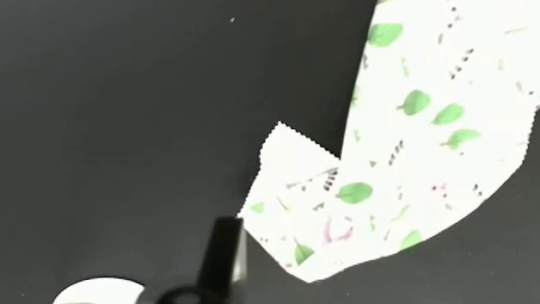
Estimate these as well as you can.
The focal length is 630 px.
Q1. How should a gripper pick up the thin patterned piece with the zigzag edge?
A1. Pinch an edge gently and lift slowly.

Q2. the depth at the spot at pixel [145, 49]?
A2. approximately 325 millimetres

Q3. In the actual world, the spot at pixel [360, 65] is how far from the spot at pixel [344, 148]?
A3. approximately 46 millimetres

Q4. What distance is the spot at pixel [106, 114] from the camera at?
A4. approximately 347 millimetres

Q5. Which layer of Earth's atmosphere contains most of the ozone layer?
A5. The stratosphere

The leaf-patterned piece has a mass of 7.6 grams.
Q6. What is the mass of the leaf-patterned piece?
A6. 7.6 grams

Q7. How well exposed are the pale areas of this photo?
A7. They are overexposed, with much of the white washed out.

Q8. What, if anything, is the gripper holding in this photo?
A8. The gripper doesn't appear to be holding anything.

